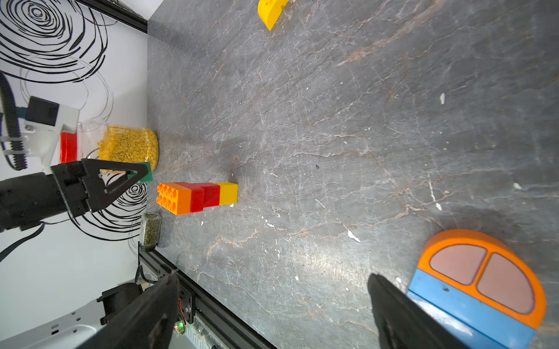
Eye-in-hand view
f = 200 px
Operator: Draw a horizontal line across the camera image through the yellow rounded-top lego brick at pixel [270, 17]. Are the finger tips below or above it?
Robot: below
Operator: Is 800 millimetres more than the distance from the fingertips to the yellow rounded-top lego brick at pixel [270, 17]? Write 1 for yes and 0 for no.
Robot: 1
